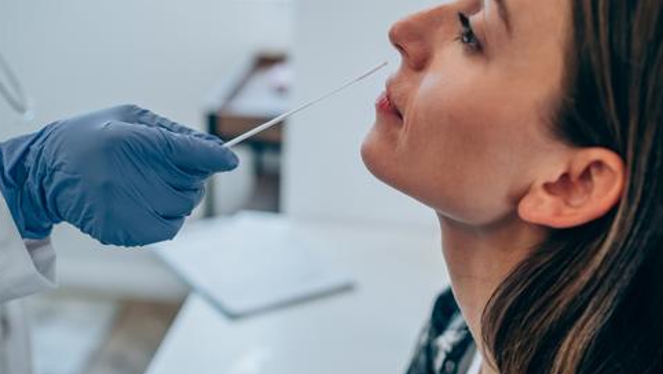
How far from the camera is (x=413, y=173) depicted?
90cm

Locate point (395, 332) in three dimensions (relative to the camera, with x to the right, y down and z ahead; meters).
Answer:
(0.11, 0.24, 1.38)

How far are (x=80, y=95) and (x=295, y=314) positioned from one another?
1.45m

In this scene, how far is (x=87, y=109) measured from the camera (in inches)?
102

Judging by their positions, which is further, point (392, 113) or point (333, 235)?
point (333, 235)

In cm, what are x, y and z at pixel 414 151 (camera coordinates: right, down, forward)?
(9, -4, 90)

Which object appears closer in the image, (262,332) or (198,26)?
(262,332)

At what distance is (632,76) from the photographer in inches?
29.5

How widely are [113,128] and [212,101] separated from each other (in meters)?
1.34

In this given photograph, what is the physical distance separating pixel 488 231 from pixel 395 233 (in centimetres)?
81

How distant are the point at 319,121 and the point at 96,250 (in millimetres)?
1258

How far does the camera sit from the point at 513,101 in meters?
0.83

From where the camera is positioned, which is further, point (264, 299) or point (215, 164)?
point (264, 299)

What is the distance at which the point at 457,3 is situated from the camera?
931 mm

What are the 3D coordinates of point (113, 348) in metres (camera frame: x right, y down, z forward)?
(-0.65, 0.48, 2.49)

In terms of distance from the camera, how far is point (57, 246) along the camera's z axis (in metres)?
2.66

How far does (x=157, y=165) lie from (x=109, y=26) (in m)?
1.79

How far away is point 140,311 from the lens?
2.67 meters

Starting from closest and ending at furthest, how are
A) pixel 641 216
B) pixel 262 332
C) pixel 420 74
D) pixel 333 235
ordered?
pixel 641 216 → pixel 420 74 → pixel 262 332 → pixel 333 235

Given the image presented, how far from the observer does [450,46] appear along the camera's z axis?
2.99 ft

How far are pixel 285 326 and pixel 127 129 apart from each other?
2.01 feet

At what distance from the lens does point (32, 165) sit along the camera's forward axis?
2.79 feet

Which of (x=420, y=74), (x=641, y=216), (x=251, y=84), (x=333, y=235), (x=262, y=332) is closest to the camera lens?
(x=641, y=216)
